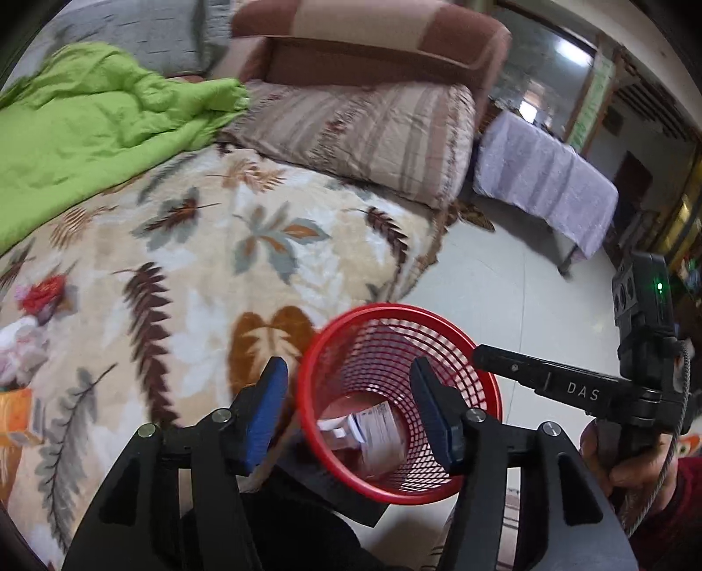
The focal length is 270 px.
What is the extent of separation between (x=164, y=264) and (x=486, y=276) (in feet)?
3.076

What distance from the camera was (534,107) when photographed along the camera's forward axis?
1436 mm

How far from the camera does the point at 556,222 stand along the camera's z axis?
0.843 m

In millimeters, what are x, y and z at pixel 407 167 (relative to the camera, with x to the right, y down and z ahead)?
(109, -237, 463)

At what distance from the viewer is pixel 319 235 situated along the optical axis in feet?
1.201

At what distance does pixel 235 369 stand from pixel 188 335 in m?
0.057

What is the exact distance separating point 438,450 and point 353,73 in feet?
2.721

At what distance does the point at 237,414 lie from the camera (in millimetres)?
74

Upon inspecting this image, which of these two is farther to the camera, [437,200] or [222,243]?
[437,200]

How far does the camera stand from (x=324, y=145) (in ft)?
1.657

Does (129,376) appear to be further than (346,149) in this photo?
No

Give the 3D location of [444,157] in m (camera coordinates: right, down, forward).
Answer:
(0.185, -0.264, 0.456)

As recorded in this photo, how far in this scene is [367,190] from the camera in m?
0.500

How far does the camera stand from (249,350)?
0.228 metres

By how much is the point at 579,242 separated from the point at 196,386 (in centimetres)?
122.6

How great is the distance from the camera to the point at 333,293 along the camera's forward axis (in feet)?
1.011

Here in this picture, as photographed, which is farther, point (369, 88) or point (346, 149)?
point (369, 88)

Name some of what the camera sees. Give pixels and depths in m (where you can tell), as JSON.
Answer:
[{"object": "bin", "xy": [397, 439]}, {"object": "bed", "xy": [211, 272], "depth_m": 0.272}]
